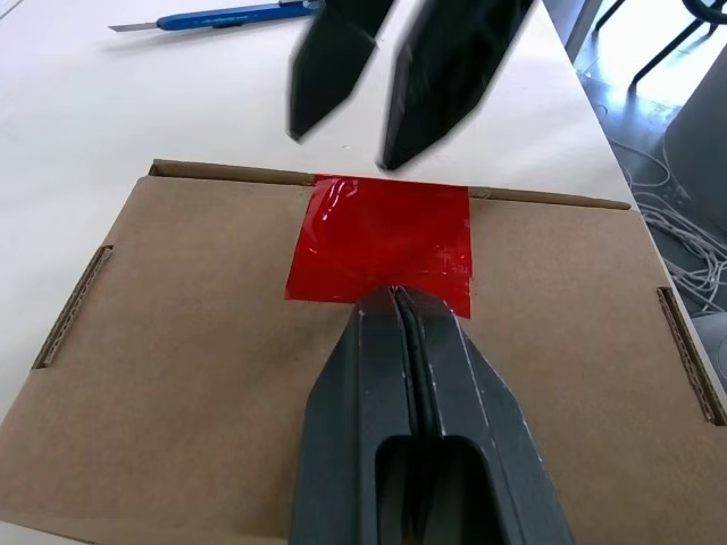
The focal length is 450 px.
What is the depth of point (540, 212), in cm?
12.3
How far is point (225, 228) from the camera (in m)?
0.12
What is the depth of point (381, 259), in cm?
11.3
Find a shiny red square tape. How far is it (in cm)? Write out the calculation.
Location: (383, 242)
Opposite edges: (299, 234), (471, 253)
Size in the image = sqrt((471 - 299)**2 + (253 - 234)**2) = 173 px
Real size ~ 4.5 cm
Distance from the camera = focal length * real size / size in the image = 450 * 4.5 / 173 = 11.7 cm
